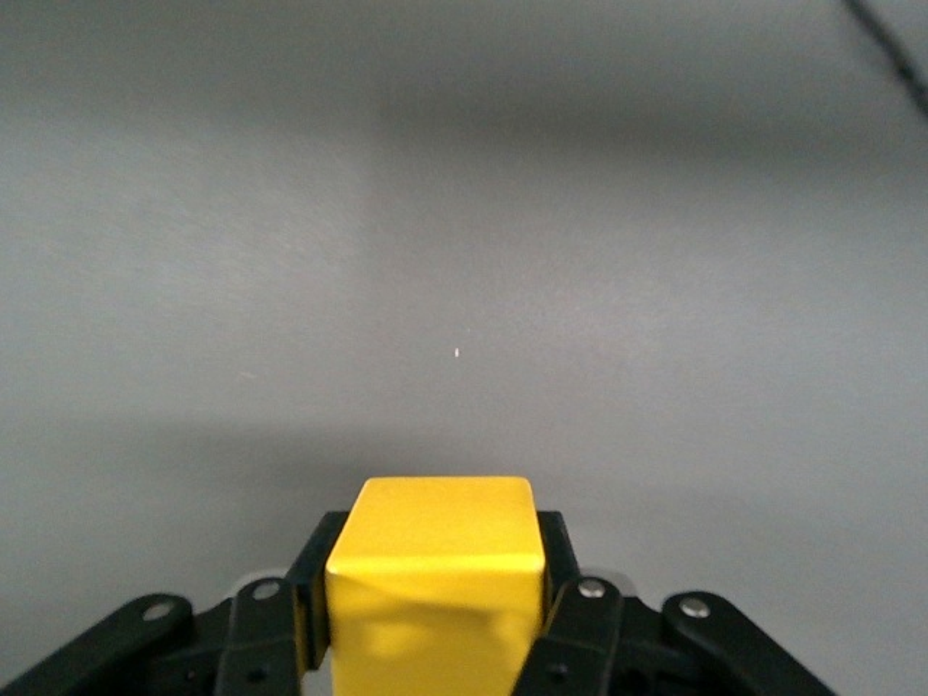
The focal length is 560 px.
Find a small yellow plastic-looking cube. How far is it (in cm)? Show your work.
Pixel: (437, 561)
Opposite edges: (326, 586), (543, 586)
Apparent span = 543 - 326 = 217 px
Actual span ≈ 4.9 cm
Distance from the camera = focal length × actual span / apparent span = 560 × 4.9 / 217 = 12.6 cm
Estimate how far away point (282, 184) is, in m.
0.335
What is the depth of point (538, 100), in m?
0.328
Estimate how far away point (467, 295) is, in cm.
33.3
